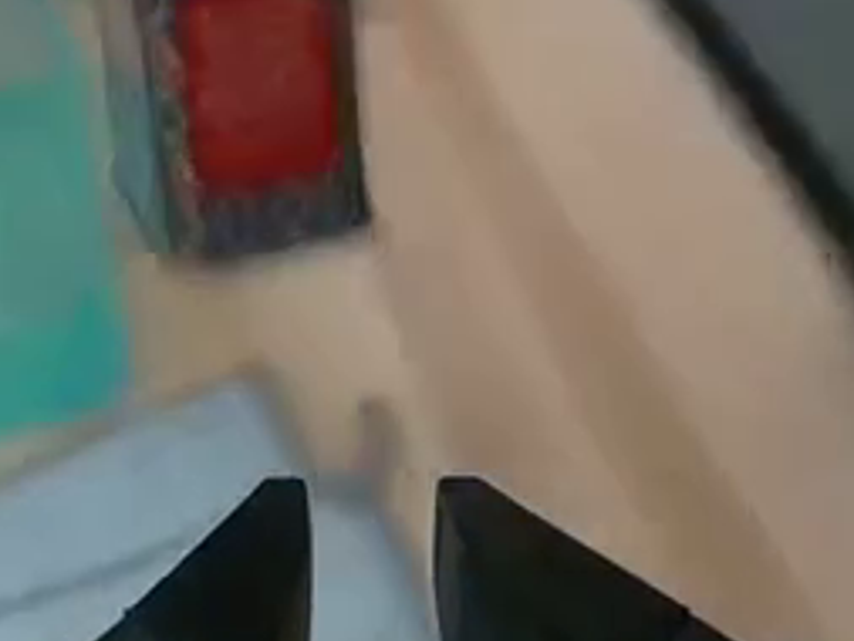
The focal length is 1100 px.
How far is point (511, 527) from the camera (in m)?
0.09
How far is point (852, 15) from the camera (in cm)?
147.7
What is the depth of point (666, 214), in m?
0.38
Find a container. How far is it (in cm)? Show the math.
Pixel: (234, 35)
Endpoints: (96, 25), (349, 14)
Size in pixels = sqrt((349 - 96)^2 + (25 - 14)^2) = 253 px
Real size: about 4.6 cm
Depth = focal length * real size / size in pixels = 1100 * 4.6 / 253 = 20.0 cm
